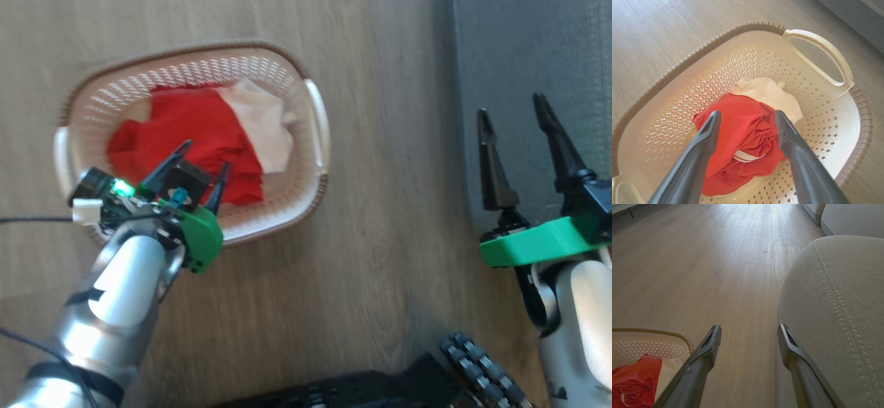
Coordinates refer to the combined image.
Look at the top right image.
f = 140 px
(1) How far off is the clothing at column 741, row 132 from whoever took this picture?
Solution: 20.6cm
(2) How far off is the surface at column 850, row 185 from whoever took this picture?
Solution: 27.7cm
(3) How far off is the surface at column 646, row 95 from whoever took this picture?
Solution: 17.3cm
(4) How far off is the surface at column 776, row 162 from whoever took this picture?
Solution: 24.0cm
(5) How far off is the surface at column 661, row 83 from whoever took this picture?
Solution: 17.7cm
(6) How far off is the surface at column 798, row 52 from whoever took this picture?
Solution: 19.6cm
